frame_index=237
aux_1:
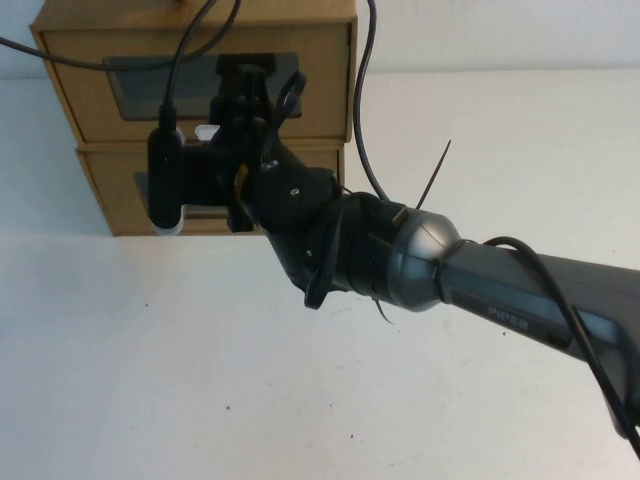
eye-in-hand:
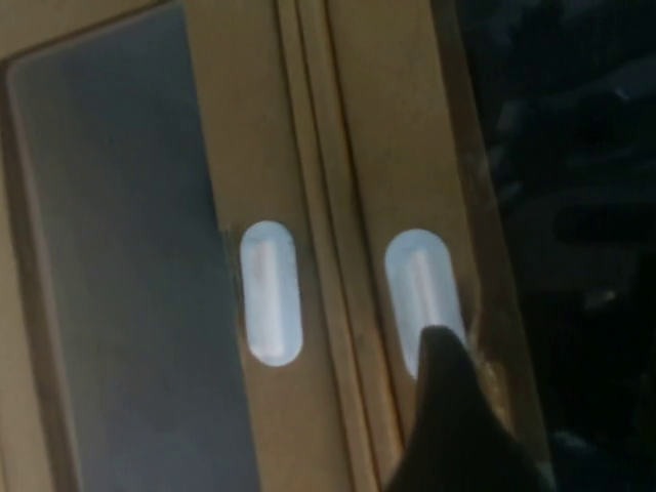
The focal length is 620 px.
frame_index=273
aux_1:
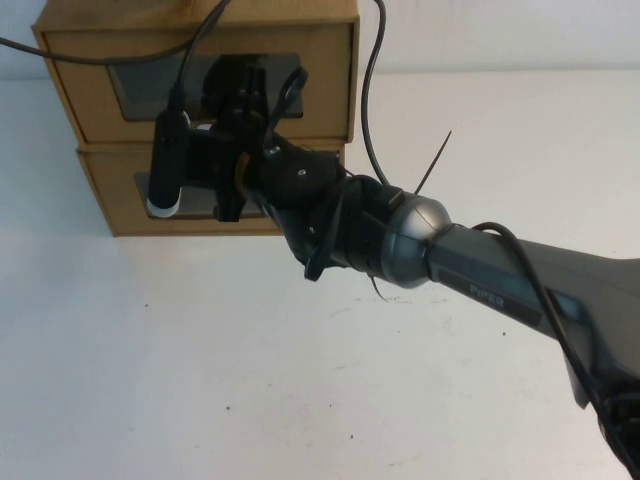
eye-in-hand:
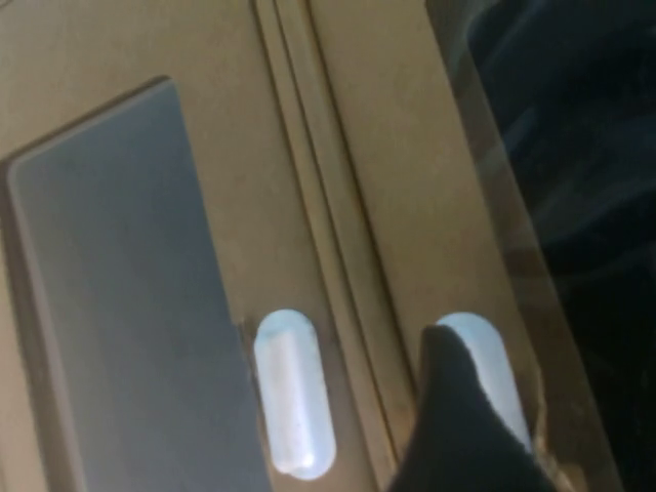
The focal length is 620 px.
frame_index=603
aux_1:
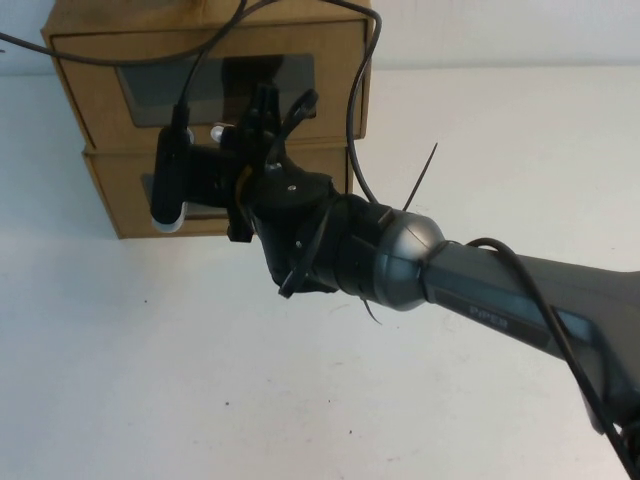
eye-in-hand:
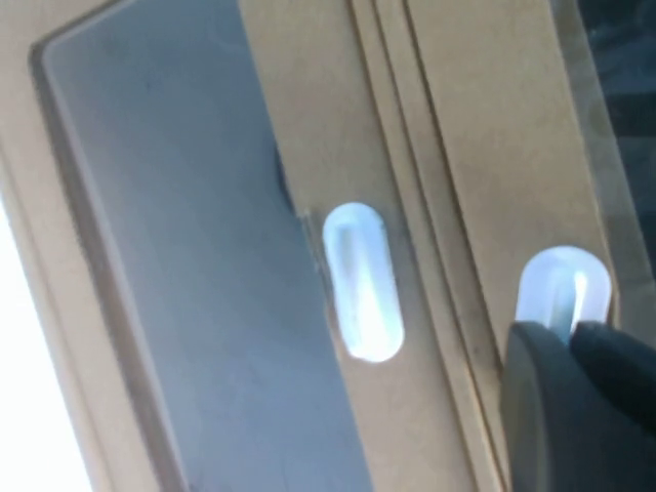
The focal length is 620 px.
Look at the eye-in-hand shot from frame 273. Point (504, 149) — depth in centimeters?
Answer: 14cm
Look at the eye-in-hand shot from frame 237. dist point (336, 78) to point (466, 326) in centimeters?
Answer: 7cm
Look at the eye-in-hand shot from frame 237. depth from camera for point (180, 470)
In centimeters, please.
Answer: 18cm
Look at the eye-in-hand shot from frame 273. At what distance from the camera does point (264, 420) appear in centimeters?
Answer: 15cm
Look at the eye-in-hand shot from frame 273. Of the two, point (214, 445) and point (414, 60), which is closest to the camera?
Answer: Point (414, 60)
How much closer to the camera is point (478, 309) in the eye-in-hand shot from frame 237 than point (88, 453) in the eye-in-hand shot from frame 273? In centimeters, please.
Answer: 4cm
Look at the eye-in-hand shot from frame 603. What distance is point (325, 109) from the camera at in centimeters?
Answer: 15cm
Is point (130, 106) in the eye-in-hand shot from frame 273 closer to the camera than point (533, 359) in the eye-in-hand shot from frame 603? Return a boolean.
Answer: False
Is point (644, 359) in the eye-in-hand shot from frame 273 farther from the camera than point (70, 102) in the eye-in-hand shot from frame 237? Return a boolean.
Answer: False
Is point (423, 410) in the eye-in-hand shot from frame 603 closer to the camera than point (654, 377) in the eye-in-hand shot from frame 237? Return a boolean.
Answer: False
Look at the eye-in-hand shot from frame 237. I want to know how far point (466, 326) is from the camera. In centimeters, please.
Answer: 14cm
